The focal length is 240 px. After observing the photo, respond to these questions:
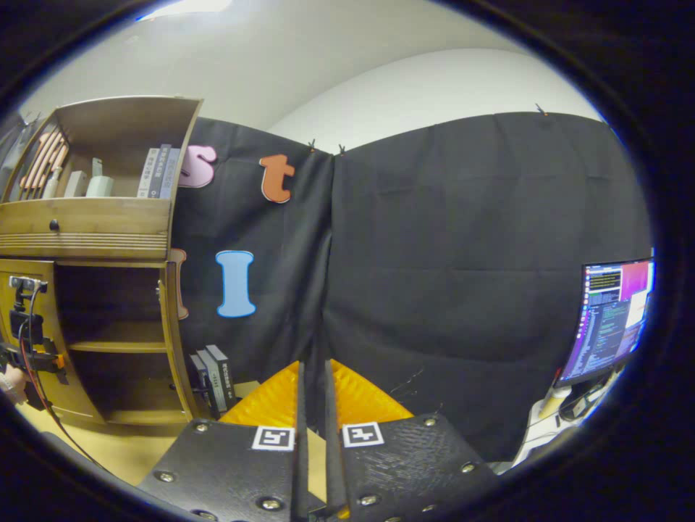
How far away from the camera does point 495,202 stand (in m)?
0.624

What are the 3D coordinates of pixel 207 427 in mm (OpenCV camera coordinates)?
(-47, 70, 52)

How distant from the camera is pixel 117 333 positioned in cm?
33.6

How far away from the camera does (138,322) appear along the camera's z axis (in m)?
0.451

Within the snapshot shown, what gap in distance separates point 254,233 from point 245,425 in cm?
86.9

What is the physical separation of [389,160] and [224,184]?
2.304 ft

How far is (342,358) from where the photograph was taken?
864 millimetres

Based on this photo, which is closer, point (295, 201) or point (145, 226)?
point (145, 226)

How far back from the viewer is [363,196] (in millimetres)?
973

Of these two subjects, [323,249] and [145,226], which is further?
[323,249]

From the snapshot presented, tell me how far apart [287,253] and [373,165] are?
0.595 m

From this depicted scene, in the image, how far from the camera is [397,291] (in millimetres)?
783

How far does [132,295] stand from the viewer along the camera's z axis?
474 millimetres

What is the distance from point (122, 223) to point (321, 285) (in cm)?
80.6

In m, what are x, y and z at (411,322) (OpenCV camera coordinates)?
(0.217, 0.224, 0.725)

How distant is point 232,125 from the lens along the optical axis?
0.799 meters

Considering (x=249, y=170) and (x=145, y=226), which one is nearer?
(x=145, y=226)
